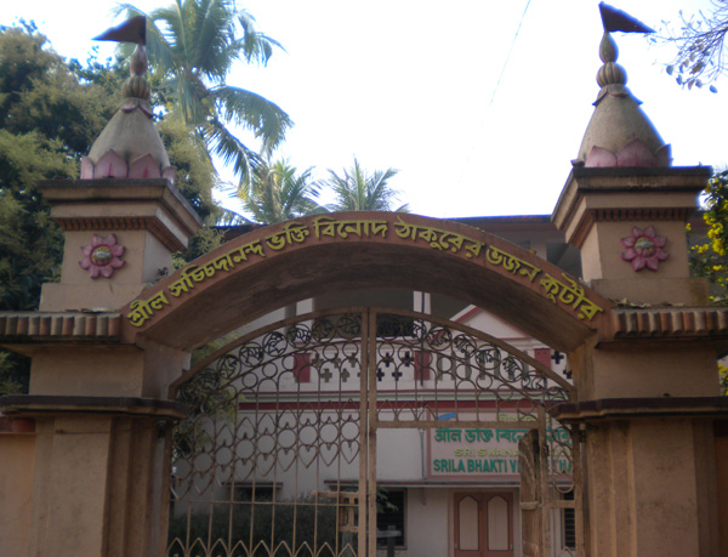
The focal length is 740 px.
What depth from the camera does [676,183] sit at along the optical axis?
5.48 meters

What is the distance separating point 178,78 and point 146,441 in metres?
15.3

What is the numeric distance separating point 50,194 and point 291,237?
1.96 metres

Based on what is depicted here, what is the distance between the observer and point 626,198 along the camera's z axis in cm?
555

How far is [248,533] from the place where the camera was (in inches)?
455

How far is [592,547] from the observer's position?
5402 millimetres

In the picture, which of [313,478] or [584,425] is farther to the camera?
[313,478]

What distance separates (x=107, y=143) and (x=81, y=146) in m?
6.10

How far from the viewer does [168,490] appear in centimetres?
595

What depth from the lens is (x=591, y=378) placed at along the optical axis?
554cm

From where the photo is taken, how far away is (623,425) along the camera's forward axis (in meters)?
5.34

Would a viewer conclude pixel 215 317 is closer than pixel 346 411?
Yes

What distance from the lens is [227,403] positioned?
623cm

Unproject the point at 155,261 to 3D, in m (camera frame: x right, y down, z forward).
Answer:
(-1.70, -0.14, 6.09)

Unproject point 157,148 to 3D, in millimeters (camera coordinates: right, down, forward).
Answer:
(-1708, -1072, 6148)

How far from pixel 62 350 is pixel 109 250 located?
0.84 metres

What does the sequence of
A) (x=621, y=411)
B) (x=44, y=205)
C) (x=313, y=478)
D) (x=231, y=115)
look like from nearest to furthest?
(x=621, y=411), (x=44, y=205), (x=313, y=478), (x=231, y=115)

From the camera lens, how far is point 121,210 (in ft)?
19.0

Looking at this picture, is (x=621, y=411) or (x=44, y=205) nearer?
(x=621, y=411)

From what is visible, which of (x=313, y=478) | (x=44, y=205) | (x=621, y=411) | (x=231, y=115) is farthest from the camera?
(x=231, y=115)

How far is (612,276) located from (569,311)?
0.52 m

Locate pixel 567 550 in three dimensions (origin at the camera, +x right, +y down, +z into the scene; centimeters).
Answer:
(154, 206, 563)

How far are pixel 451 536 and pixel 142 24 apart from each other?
10.3 m
